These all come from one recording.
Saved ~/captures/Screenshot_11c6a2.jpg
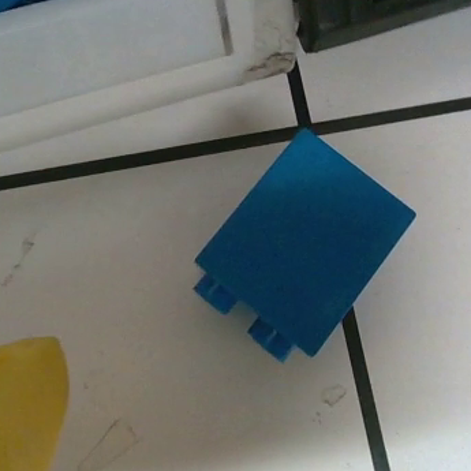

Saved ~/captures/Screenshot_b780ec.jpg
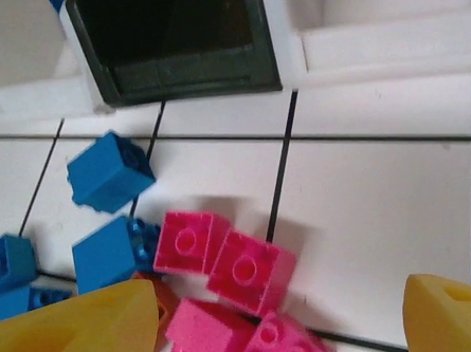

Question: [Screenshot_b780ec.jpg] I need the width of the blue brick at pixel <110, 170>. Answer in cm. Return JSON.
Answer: {"value_cm": 5.3}

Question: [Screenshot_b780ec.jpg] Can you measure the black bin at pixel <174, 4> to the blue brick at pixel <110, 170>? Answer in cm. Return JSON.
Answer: {"value_cm": 14.4}

